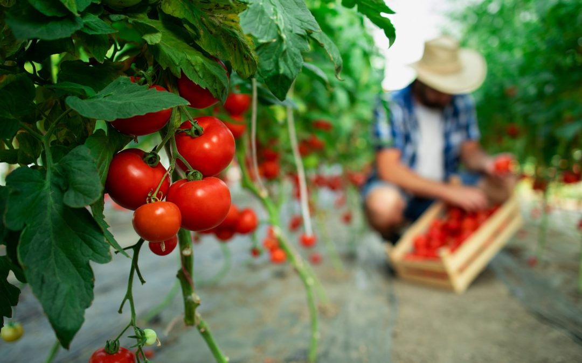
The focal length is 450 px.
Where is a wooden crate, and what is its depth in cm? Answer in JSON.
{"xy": [460, 258], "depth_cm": 150.6}
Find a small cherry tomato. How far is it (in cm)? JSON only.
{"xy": [157, 220], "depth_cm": 52.7}
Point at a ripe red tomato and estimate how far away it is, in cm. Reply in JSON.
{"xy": [134, 179], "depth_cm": 54.0}
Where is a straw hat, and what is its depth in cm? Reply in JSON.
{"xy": [450, 66], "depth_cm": 188.0}
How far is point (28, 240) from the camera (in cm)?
49.4
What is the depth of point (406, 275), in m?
1.666
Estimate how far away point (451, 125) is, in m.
2.029
